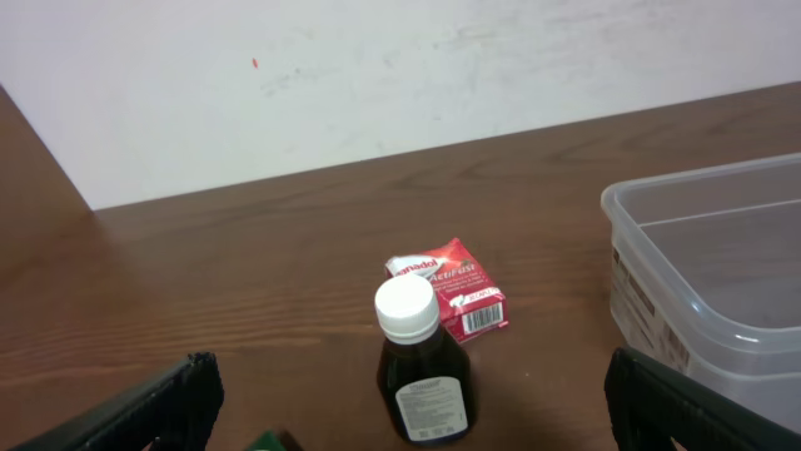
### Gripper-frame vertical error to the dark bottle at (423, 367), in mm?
Down 83 mm.

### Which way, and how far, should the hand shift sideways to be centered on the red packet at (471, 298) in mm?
Right 49 mm.

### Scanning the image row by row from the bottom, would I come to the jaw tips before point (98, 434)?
No.

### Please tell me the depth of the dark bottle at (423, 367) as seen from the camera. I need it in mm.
206 mm.

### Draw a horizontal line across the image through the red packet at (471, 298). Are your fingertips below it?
Yes.

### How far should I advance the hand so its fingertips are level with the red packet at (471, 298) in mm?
171 mm.

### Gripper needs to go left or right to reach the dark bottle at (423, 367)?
Right.

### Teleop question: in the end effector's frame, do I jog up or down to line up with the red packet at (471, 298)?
Down.

